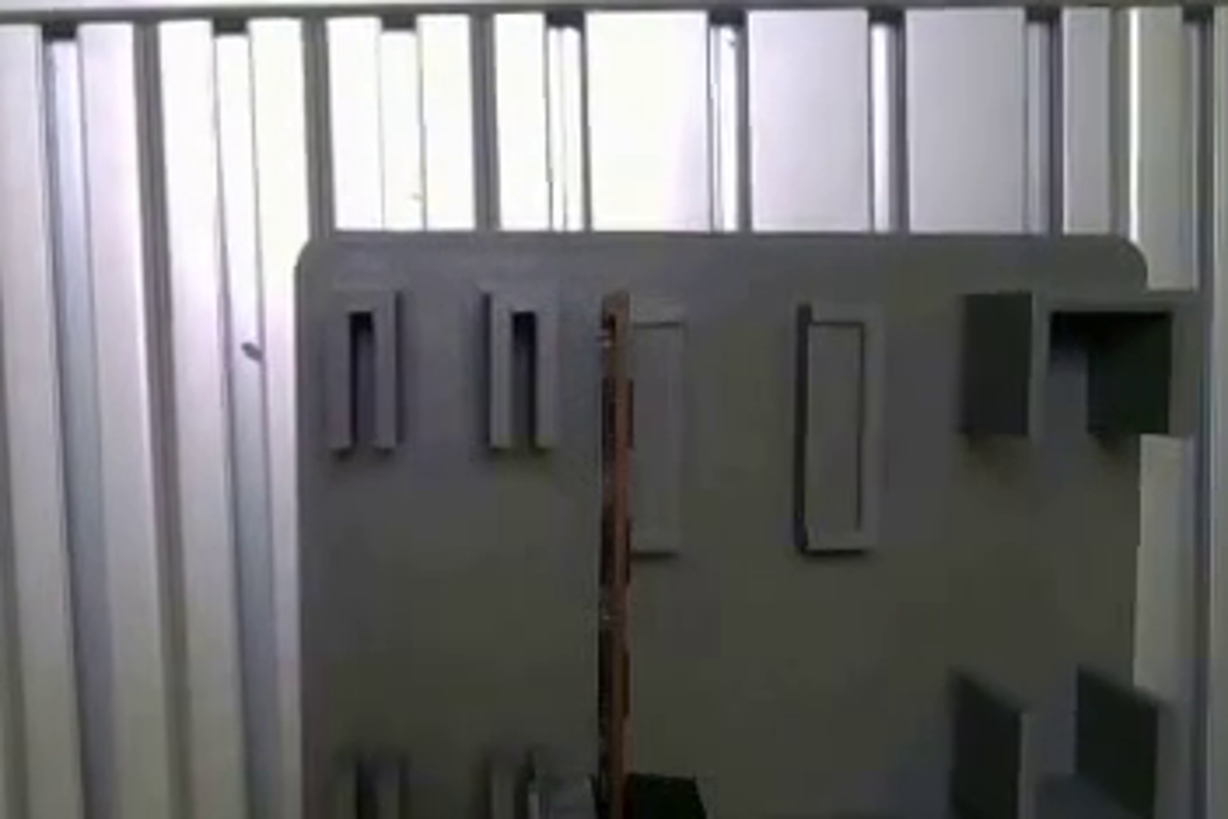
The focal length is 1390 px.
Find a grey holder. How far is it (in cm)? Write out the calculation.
Location: (1100, 803)
Opposite edges: (953, 763), (1163, 763)
Size in the image = 1163 - 953 = 210 px
Real size: about 4.6 cm
Depth = focal length * real size / size in the image = 1390 * 4.6 / 210 = 30.4 cm
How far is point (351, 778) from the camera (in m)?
0.321
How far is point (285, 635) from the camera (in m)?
0.338
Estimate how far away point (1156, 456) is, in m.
0.346
